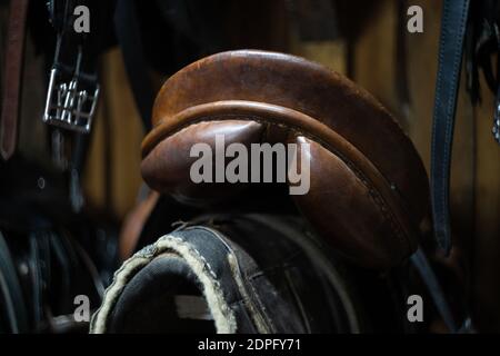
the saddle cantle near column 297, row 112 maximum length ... 380 mm
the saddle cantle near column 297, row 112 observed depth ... 1175 mm
